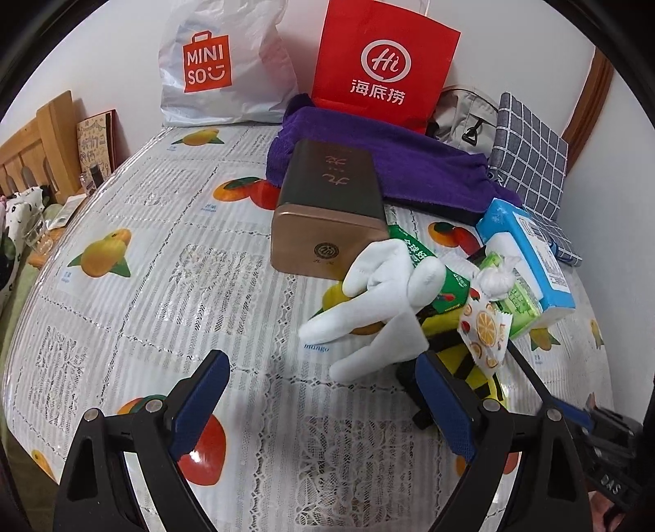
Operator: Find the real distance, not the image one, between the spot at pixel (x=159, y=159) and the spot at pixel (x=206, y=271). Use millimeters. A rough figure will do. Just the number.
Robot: 231
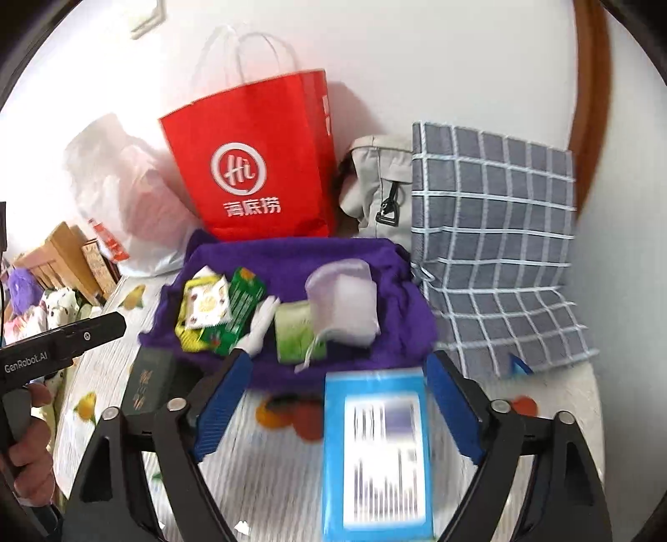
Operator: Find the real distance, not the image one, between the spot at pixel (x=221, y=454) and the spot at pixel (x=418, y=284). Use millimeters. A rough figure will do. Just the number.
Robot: 313
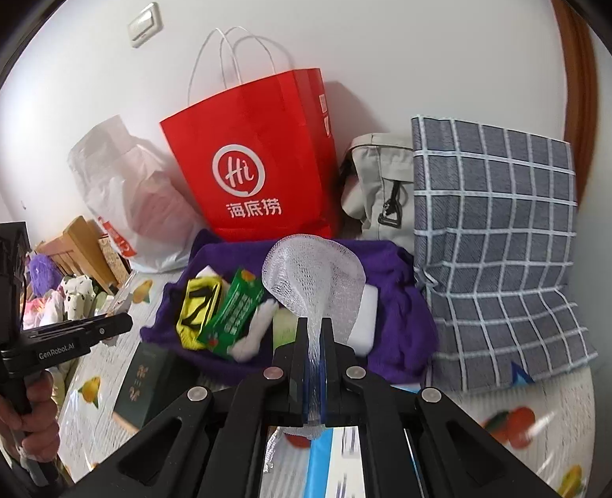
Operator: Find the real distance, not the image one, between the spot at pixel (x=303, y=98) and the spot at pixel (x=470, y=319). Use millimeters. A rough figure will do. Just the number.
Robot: 326
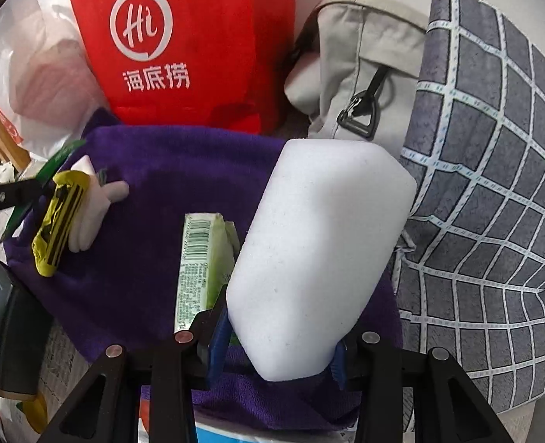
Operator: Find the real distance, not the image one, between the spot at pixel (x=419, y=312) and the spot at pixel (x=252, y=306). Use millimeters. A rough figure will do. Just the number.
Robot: 128
